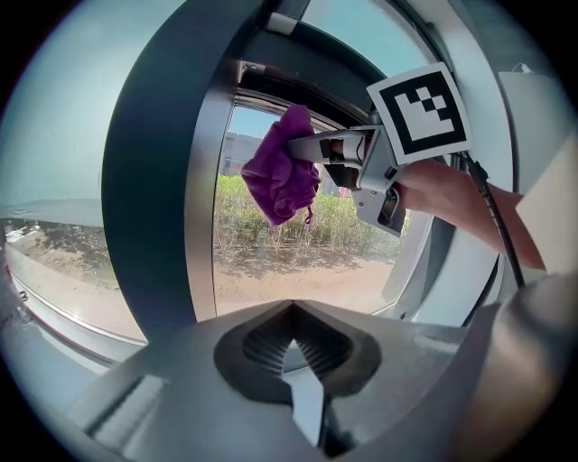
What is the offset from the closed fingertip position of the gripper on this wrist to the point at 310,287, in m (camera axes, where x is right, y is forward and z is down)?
(0.137, 0.848, 0.354)

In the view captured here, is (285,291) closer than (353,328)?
No

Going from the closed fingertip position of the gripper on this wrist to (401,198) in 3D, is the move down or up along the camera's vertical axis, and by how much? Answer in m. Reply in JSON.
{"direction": "up", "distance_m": 0.092}

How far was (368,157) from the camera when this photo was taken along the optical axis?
3.95 inches

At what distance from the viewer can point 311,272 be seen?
1.170m

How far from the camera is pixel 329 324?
0.067m

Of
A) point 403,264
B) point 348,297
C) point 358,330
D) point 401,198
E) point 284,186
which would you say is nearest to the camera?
point 358,330

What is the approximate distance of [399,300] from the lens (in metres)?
0.584

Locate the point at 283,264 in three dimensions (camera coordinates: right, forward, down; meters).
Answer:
(-0.067, 1.220, 0.298)

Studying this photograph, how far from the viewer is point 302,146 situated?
14.8cm

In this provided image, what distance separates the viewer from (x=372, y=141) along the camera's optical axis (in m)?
0.091

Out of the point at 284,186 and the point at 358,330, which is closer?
the point at 358,330

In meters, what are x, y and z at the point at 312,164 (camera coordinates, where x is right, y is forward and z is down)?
(0.030, 0.176, -0.093)

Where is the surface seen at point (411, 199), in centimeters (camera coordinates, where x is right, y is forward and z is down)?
(13.6, 12.2, -3.6)

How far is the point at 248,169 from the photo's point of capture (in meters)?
0.166

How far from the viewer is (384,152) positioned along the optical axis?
9.1 centimetres

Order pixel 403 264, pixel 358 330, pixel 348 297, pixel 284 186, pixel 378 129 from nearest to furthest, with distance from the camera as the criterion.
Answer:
pixel 358 330, pixel 378 129, pixel 284 186, pixel 403 264, pixel 348 297

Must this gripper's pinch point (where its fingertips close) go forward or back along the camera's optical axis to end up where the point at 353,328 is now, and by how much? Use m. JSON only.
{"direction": "back", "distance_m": 0.050}

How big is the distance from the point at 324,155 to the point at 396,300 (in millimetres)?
858

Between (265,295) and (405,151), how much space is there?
2.924 ft

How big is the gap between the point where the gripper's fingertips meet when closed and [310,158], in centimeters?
14.9

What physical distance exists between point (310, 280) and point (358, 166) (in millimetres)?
1038

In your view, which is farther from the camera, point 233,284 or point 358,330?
point 233,284

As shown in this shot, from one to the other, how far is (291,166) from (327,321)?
0.566 feet

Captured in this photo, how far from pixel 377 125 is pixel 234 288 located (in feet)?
3.098

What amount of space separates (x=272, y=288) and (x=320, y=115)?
923 mm

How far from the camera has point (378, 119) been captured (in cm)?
7.9
